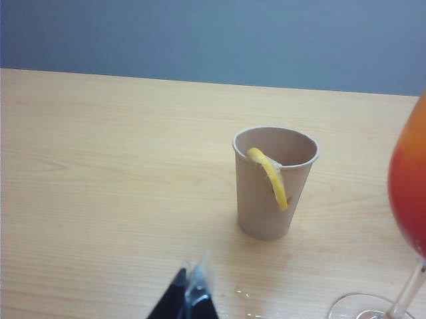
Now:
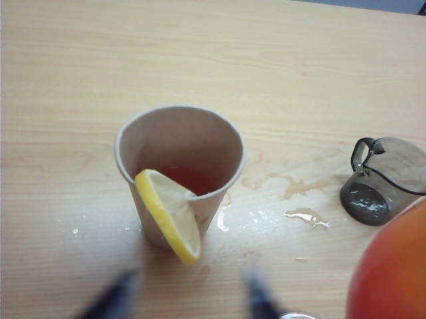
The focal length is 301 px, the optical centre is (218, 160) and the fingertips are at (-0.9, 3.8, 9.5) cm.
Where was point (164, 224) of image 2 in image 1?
[270, 170]
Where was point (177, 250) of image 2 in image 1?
[276, 189]
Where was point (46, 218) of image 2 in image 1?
[171, 210]
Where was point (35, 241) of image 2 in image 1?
[161, 222]
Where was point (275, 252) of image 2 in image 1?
[348, 252]
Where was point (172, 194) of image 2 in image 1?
[271, 161]
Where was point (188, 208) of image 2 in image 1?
[280, 172]
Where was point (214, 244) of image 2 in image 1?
[294, 240]
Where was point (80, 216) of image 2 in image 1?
[192, 211]
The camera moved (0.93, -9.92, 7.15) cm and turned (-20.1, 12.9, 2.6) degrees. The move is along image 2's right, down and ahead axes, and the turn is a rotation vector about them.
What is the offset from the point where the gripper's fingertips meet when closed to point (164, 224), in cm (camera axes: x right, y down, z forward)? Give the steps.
In image 1: (270, 170)
Lens distortion: small
Corrected for the turn = (270, 170) rotated by (20.1, -12.9, -2.6) degrees = (200, 60)
Parallax in y = 60 − 224 = -164 px
Pixels from centre = 60 − 160 = -100 px
Depth = (focal length × move down − pixels from centre × move ahead) / parallax = (301 × (-9.92) − (-100) × 7.15) / (-164) = (-2985.92 − (-715)) / (-164) = -2270.92 / (-164) = 13.8 cm
Right of the camera = (x − centre x) × depth / focal length = (164 − 218) × 13.8 / 301 = -2.5 cm
Down from the camera = (y − centre y) × depth / focal length = (224 − 160) × 13.8 / 301 = 2.9 cm
From the fingertips = (right, down, depth) − fingertips = (-2.5, 2.9, 13.8) − (-0.9, 3.8, 9.5) = (-1.6, -0.9, 4.3) cm
Would closing now pinch that exact spot? no
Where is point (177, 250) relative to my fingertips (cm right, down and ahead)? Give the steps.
In image 1: (276, 189)
Lens distortion: small
Corrected for the turn = (276, 189) rotated by (20.1, -12.9, -2.6) degrees = (206, 80)
Parallax in y = 80 − 250 = -170 px
Pixels from centre = 80 − 160 = -80 px
Depth = (focal length × move down − pixels from centre × move ahead) / parallax = (301 × (-9.92) − (-80) × 7.15) / (-170) = (-2985.92 − (-572)) / (-170) = -2413.92 / (-170) = 14.2 cm
Right of the camera = (x − centre x) × depth / focal length = (177 − 218) × 14.2 / 301 = -1.9 cm
Down from the camera = (y − centre y) × depth / focal length = (250 − 160) × 14.2 / 301 = 4.2 cm
From the fingertips = (right, down, depth) − fingertips = (-1.9, 4.2, 14.2) − (-0.9, 3.8, 9.5) = (-1.0, 0.4, 4.7) cm
Would closing now pinch that exact spot? no
